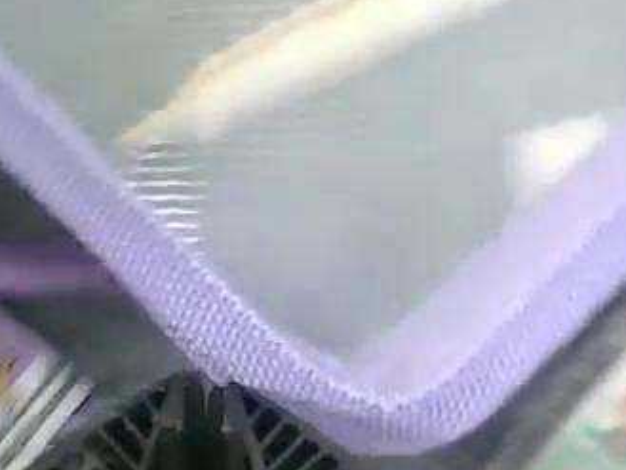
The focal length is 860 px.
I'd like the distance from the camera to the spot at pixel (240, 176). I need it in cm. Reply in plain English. The spot at pixel (240, 176) lies at roughly 15.4 centimeters from the camera.
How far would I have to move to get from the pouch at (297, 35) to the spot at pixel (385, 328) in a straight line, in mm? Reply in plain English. A straight line from the pouch at (297, 35) to the spot at pixel (385, 328) would be 55 millimeters long.
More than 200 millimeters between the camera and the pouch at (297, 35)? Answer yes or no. No.
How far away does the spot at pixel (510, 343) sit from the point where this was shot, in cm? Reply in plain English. From the viewpoint of this photo, the spot at pixel (510, 343) is 14.3 centimeters away.
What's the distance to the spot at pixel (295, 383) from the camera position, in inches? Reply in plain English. The range from the camera to the spot at pixel (295, 383) is 5.3 inches.
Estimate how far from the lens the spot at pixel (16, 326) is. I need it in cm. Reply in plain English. The spot at pixel (16, 326) appears at a camera distance of 15.7 centimeters.
